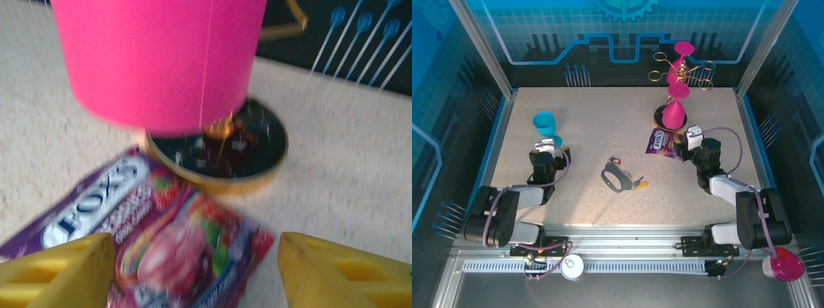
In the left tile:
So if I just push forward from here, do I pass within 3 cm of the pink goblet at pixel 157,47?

No

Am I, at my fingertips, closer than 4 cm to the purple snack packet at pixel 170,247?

No

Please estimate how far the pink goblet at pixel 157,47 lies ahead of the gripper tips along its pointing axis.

~1.5 cm

